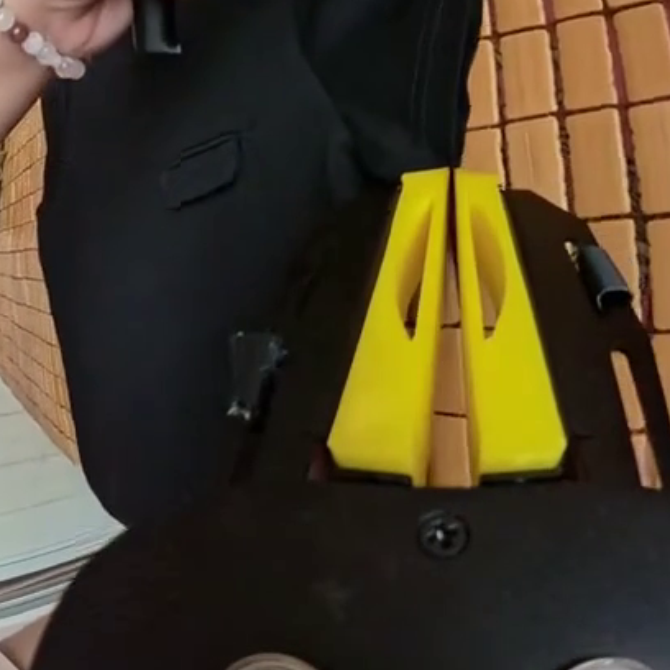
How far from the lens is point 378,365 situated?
76 mm

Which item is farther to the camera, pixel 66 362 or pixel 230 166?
pixel 66 362

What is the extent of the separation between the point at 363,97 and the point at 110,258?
0.300 m

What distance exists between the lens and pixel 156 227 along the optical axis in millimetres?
336

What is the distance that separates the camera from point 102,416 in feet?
1.573

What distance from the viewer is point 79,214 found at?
441 millimetres

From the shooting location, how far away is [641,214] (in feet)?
0.433

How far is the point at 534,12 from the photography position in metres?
0.137

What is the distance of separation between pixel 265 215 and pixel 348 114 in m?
0.077

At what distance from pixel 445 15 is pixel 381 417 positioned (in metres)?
0.176

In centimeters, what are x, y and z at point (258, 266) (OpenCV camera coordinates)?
(-4.4, -3.7, 26.4)

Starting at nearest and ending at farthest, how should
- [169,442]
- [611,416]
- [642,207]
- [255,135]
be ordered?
[611,416] → [642,207] → [255,135] → [169,442]

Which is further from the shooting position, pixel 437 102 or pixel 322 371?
pixel 437 102

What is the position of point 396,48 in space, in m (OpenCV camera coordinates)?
(0.024, -0.128, 0.180)

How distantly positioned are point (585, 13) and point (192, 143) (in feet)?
0.839

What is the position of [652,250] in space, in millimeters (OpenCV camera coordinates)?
(108, -23, 131)

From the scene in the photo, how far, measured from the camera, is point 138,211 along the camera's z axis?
13.90 inches

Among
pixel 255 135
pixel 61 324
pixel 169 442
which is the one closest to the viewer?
pixel 255 135

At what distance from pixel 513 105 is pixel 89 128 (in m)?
0.430

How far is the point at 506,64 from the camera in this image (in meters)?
0.150

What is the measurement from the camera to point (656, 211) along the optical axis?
127 mm

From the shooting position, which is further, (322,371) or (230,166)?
(230,166)

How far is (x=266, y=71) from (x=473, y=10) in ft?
0.430
